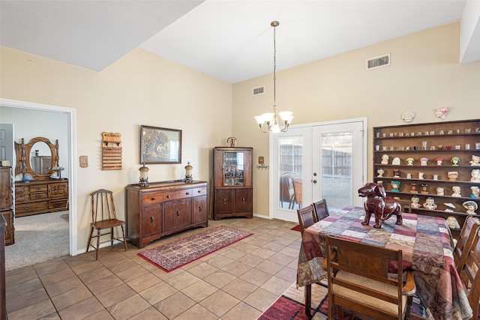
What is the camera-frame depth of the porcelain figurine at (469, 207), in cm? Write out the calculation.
Edges: (462, 205), (479, 205)
True span across the line of sight ~ 23.2 cm
Span in the image = 479 - 462 = 17 px
Focal length ~ 230 px
Depth = focal length * true span / span in the image = 230 * 23.2 / 17 = 313.9 cm
